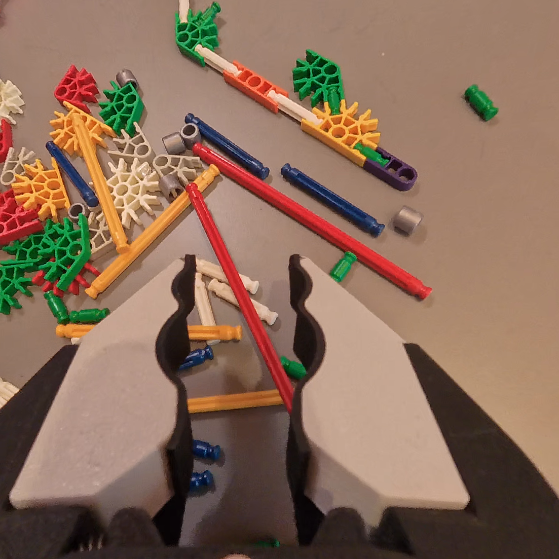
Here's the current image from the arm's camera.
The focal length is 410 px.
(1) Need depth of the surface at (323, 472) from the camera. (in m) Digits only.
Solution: 0.069
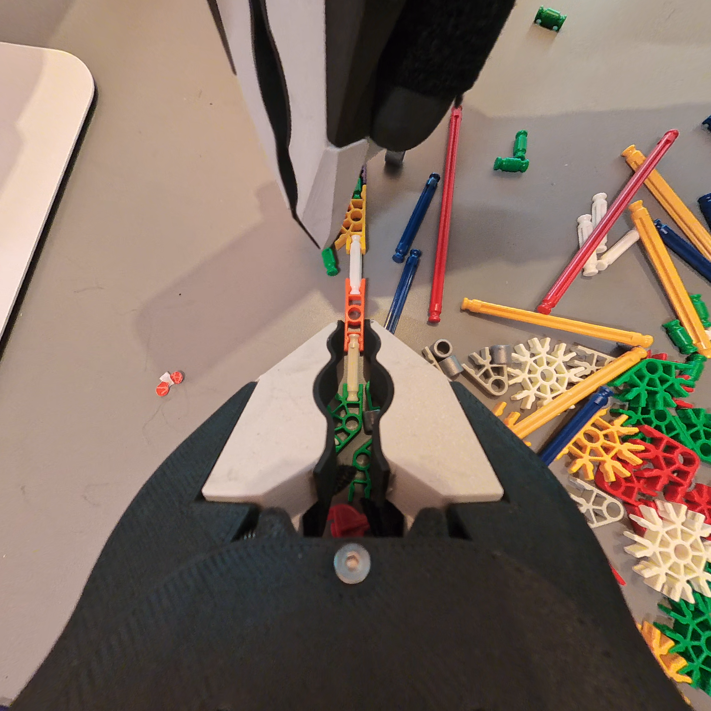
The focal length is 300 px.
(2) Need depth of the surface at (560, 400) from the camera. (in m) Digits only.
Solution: 0.138
